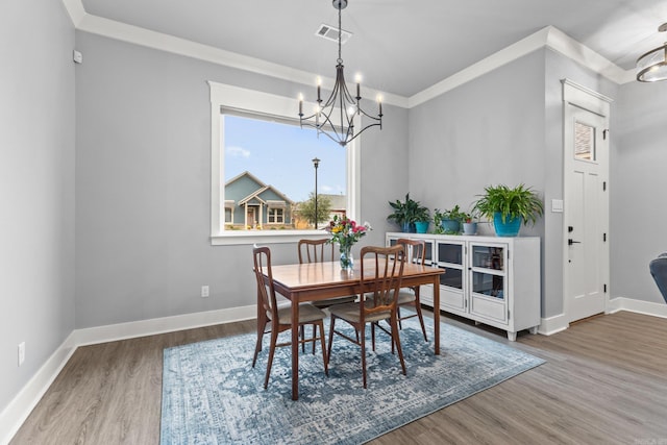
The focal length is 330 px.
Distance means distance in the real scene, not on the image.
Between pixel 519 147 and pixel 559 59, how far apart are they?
3.05ft

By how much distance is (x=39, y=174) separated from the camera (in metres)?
2.17

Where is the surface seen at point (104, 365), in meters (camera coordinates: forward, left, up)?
(2.53, 1.77, -1.11)

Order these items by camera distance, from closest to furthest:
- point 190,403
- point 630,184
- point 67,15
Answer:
point 190,403, point 67,15, point 630,184

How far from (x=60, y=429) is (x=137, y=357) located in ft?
2.96

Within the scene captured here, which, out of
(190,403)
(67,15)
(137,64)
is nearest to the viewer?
(190,403)

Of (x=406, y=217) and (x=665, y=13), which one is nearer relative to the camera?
(x=665, y=13)

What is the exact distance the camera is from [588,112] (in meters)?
3.66

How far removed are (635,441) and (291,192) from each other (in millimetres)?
3575

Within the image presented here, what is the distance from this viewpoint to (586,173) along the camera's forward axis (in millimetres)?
3631

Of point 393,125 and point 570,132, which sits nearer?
point 570,132

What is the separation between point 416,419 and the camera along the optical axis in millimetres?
1847

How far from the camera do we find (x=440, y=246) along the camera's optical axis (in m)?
3.83

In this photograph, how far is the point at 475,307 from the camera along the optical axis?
3.42 m

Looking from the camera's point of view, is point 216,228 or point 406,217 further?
point 406,217

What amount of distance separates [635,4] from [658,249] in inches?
106

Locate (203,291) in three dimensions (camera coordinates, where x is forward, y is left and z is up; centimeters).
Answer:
(345, 137, -73)

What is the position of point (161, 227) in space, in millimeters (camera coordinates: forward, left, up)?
(3252, 1720, -52)

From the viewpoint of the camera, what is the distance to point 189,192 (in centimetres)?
339

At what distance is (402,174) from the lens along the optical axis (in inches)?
192

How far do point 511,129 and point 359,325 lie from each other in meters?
2.77

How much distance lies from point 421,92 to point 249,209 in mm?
2932

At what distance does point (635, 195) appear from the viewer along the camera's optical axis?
157 inches
